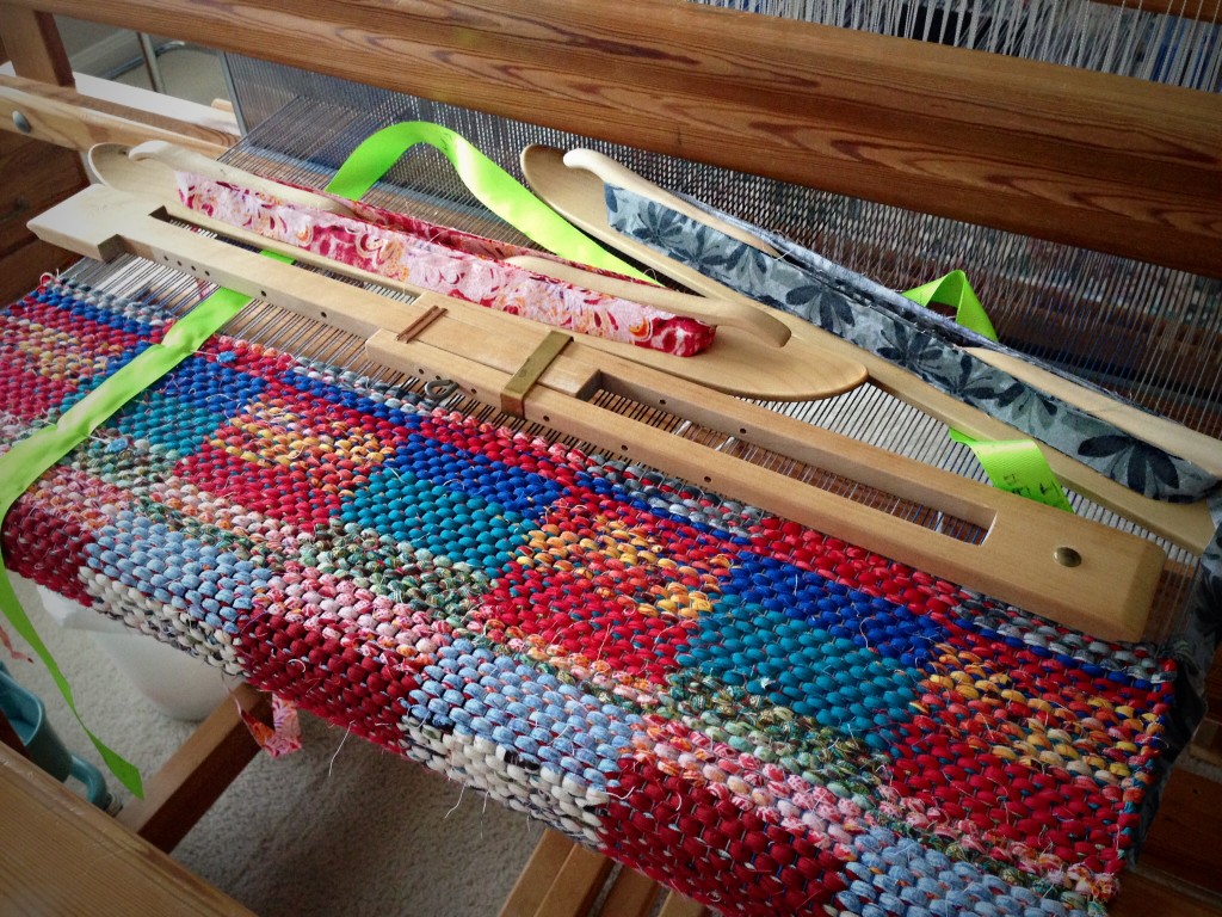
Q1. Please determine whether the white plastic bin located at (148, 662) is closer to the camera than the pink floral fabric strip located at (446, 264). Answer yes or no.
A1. No

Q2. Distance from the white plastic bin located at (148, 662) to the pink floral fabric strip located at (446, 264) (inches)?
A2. Approx. 21.5in

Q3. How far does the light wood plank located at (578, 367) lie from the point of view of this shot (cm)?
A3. Approx. 106.0cm

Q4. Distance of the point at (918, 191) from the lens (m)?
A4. Approx. 1.057m

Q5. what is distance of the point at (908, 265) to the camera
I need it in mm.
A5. Approx. 1171mm

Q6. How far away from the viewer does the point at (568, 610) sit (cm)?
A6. Approx. 95.5cm

